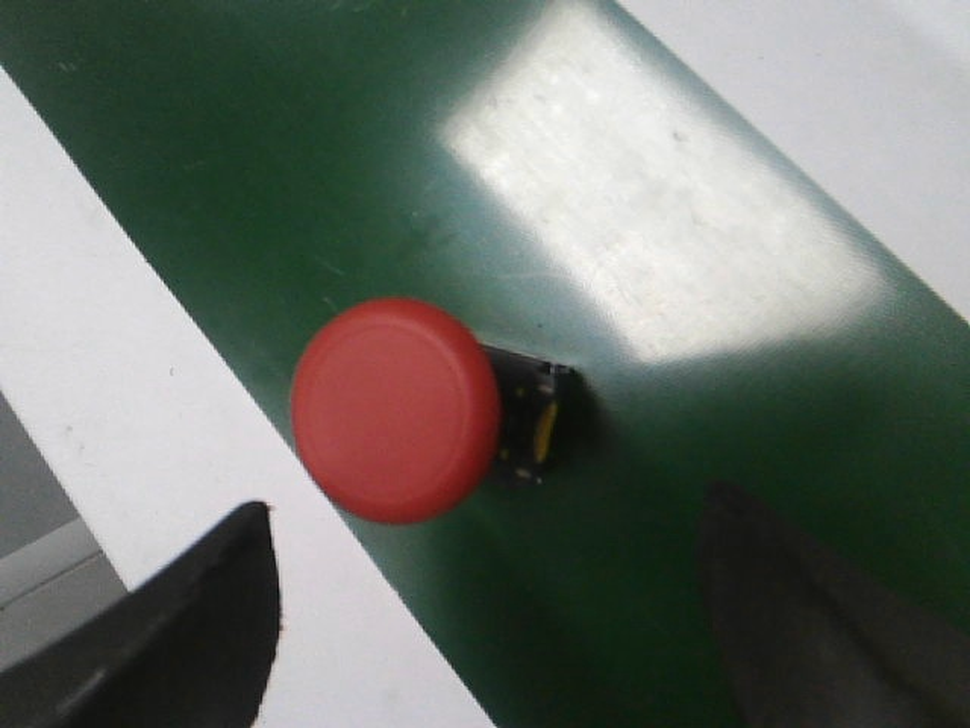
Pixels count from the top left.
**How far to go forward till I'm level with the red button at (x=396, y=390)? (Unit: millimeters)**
Around 10 millimeters.

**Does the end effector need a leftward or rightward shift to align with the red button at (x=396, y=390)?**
Left.

